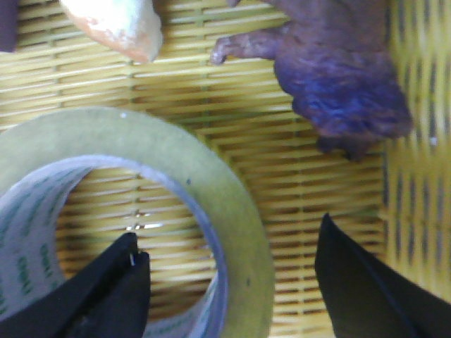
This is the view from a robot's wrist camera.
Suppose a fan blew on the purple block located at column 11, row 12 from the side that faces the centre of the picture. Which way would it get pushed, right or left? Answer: Left
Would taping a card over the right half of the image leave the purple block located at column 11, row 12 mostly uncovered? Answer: Yes
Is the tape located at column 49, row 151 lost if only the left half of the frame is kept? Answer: No
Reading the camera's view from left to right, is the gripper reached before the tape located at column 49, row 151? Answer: No
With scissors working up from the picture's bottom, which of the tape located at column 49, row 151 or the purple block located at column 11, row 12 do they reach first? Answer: The tape
